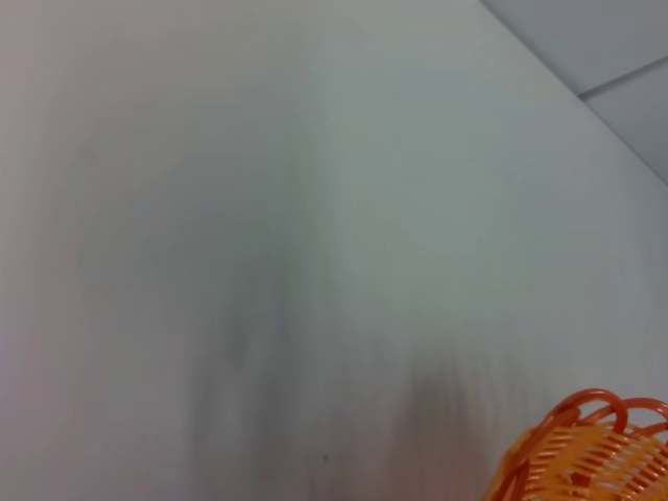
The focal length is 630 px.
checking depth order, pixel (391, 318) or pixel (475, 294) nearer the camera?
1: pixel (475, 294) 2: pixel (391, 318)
2: pixel (391, 318)
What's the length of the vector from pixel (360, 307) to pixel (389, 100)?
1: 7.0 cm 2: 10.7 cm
2: 10.7 cm
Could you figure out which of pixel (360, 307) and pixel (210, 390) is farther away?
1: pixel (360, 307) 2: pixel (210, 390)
1: pixel (360, 307)
